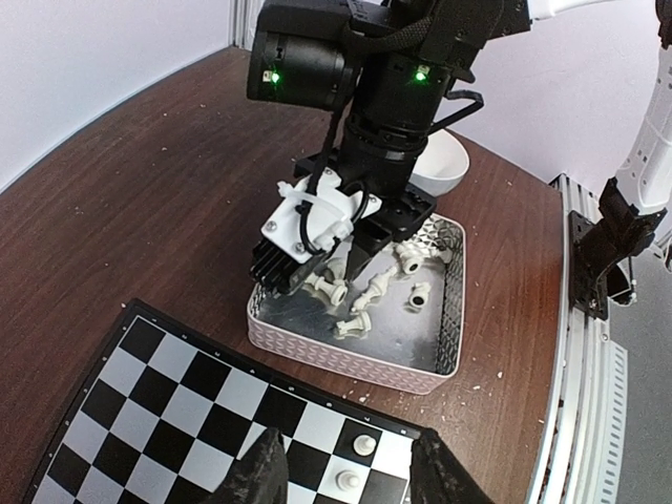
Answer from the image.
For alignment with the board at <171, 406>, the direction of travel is left.
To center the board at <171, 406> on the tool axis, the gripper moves 5.2 inches to the left and 4.2 inches down.
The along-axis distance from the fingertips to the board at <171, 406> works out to 3.9 inches.
